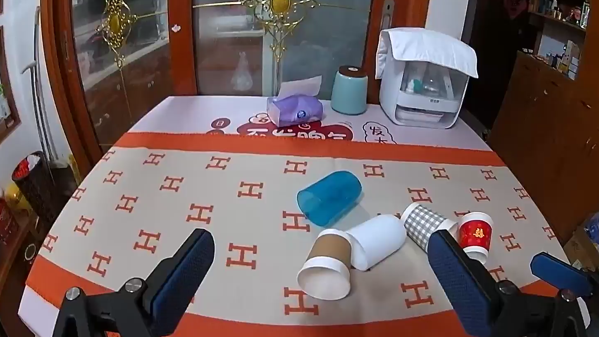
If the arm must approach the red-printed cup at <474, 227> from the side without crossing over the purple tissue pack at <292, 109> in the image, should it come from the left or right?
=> Right.
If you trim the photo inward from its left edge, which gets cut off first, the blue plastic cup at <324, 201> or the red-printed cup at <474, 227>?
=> The blue plastic cup.
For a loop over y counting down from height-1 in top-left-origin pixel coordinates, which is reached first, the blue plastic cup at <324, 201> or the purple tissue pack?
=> The blue plastic cup.
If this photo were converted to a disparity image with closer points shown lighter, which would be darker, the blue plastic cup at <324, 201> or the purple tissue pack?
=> The purple tissue pack.
